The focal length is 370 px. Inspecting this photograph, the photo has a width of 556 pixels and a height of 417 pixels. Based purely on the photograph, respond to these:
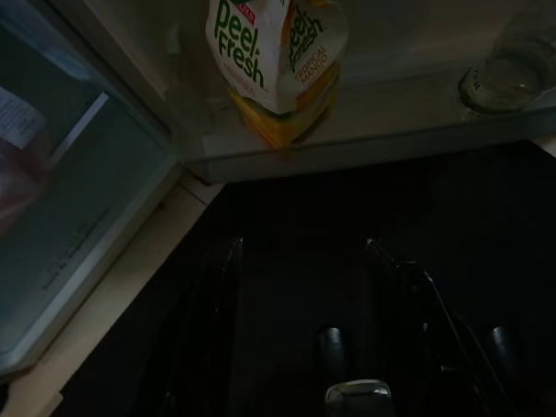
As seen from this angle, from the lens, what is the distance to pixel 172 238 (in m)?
0.689

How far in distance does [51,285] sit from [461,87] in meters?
0.614

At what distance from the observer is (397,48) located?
35.1 centimetres

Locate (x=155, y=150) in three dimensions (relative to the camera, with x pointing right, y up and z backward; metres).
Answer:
(-0.198, 0.093, -0.592)

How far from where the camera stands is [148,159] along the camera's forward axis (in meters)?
0.591

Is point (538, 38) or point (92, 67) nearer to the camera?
point (538, 38)

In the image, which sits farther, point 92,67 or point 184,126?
point 92,67

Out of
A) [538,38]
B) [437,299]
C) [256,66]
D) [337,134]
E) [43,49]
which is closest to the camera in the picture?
[437,299]

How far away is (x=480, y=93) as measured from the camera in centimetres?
28.8

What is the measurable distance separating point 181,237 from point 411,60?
1.630 ft

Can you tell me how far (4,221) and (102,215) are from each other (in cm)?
20.0

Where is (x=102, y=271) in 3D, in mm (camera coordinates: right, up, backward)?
(-310, -111, -647)

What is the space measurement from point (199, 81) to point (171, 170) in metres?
0.333

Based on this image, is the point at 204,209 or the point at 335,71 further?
the point at 204,209

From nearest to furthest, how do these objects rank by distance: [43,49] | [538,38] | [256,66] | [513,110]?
[256,66], [538,38], [513,110], [43,49]

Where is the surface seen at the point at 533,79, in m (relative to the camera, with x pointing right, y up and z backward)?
(0.188, 0.095, -0.271)

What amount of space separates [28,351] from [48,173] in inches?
14.40

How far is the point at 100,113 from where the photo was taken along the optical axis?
431 millimetres

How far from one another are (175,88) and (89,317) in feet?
1.795

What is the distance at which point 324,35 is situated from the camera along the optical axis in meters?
0.222

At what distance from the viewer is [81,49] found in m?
0.324

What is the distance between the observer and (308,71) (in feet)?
0.754

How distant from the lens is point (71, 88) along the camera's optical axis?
0.433 meters
